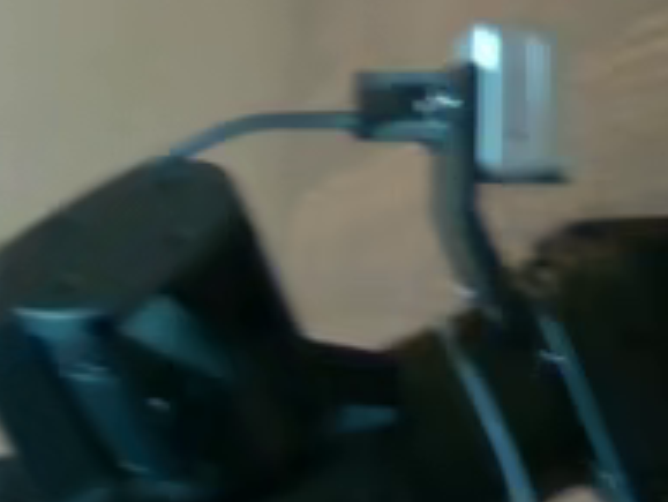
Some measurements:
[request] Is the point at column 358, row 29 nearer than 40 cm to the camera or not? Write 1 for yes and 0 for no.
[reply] 0
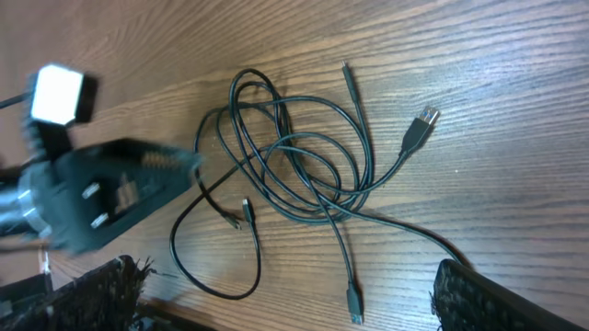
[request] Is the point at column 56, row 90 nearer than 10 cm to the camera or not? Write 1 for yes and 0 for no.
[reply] 0
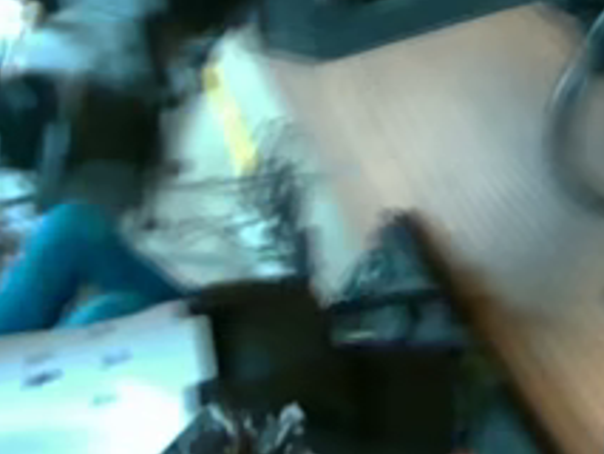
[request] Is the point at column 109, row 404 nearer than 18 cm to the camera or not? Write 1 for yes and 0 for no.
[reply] 0
